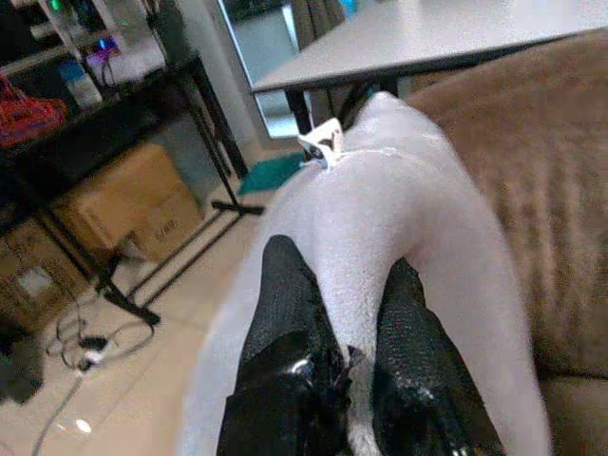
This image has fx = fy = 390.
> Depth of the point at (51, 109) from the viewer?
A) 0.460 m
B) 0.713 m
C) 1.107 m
C)
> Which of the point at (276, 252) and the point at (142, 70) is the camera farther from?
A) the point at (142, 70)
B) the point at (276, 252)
A)
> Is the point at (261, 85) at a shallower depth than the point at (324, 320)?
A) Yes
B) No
B)
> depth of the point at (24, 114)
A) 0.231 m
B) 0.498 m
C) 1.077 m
C)
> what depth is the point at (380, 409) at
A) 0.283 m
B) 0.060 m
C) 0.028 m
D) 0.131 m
B)
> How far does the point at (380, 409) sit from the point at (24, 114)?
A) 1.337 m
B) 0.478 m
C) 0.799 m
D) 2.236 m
A)
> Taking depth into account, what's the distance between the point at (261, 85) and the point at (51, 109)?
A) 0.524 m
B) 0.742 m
B)
